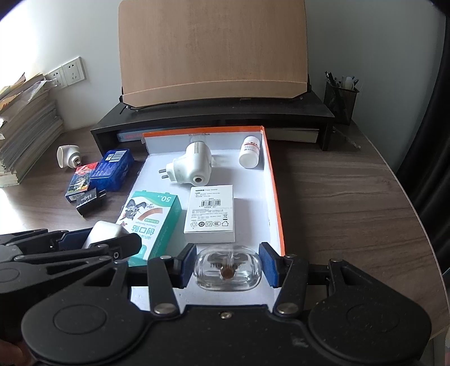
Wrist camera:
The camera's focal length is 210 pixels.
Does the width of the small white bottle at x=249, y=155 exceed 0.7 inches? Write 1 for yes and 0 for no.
1

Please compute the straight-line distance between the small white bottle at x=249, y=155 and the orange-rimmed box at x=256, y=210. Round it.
~4 inches

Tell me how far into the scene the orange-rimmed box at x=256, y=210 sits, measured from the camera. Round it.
~11 inches

